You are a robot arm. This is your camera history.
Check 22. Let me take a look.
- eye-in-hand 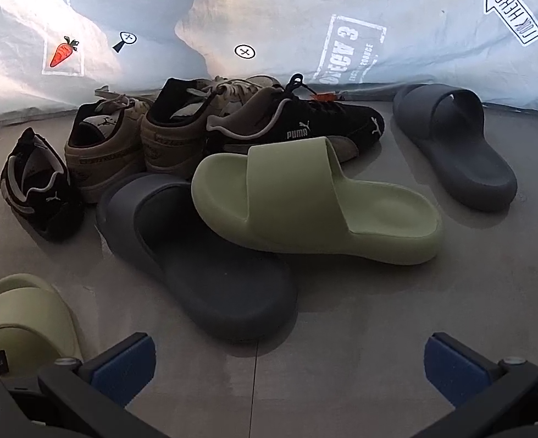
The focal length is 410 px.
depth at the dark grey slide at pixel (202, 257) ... 379 mm.
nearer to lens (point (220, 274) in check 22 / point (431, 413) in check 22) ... Point (431, 413) in check 22.
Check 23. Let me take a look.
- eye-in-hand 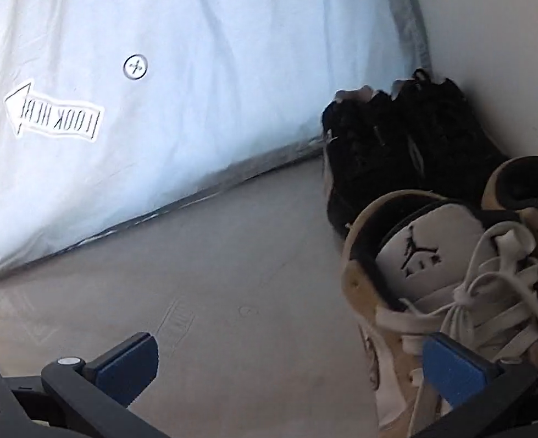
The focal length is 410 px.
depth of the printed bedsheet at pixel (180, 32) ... 400 mm.
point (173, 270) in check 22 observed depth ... 372 mm.
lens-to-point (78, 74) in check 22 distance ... 618 mm.
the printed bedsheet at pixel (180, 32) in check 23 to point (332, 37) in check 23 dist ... 169 mm.
